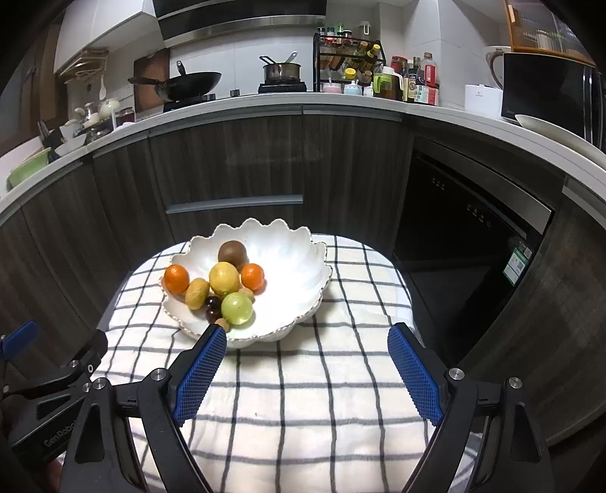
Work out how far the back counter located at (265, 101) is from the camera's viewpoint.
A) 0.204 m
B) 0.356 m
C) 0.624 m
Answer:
C
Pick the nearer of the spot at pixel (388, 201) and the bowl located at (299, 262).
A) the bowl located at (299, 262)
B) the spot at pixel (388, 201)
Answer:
A
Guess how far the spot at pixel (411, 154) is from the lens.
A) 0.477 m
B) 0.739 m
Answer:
B
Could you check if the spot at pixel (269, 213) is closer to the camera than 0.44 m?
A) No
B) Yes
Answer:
A
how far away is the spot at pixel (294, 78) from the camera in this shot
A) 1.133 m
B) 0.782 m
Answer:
B
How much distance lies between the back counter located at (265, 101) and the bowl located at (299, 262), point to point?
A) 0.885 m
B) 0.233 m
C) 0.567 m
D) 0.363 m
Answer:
C
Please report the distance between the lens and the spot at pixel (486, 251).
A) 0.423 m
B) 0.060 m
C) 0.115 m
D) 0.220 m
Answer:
A
